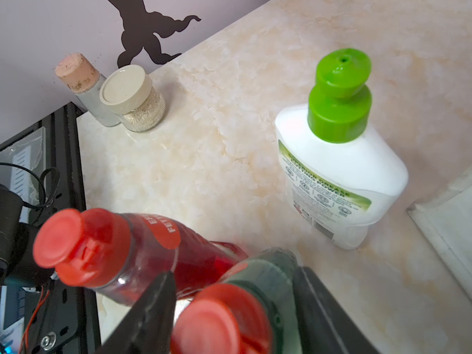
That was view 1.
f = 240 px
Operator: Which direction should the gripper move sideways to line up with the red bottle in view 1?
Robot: left
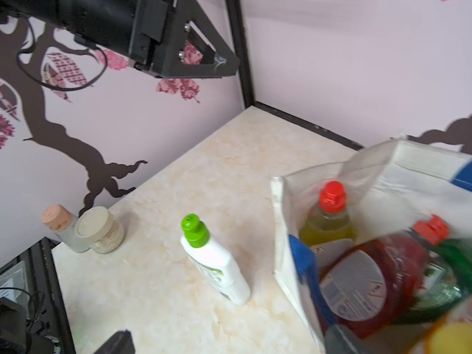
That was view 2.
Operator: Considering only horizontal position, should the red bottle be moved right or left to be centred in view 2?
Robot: left
